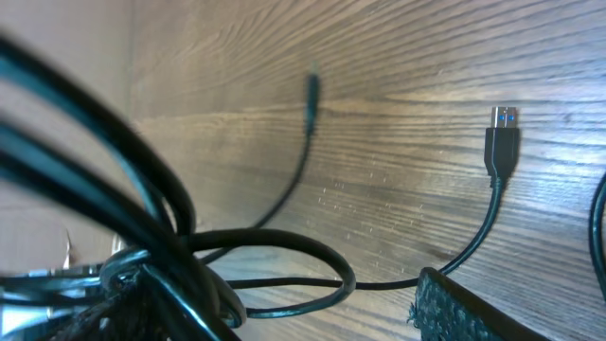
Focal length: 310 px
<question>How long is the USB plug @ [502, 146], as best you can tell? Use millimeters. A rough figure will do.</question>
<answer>about 44 millimeters</answer>
